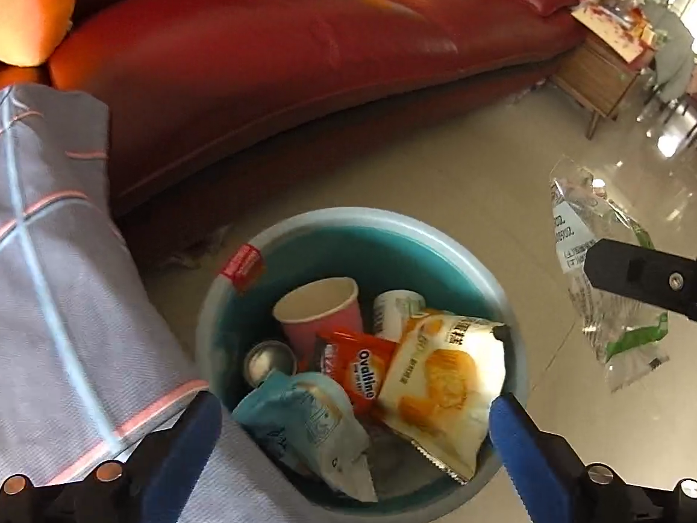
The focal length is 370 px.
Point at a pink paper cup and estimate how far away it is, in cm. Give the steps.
Pixel: (321, 306)
Edge pixels: (284, 332), (358, 295)
Apparent size = √((358 − 284)² + (332 − 295)²) = 83 px
Real size ≈ 6.3 cm
Distance from the camera = focal length × real size ÷ apparent size = 370 × 6.3 ÷ 83 = 28.1 cm
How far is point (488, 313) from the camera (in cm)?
27.9
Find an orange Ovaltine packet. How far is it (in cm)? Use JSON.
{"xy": [355, 360], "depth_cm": 25.8}
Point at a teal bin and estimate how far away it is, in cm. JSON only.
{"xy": [385, 249], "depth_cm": 30.7}
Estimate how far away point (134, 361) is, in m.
0.149
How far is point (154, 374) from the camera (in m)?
0.149
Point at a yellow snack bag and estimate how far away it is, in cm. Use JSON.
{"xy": [445, 376], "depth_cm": 24.1}
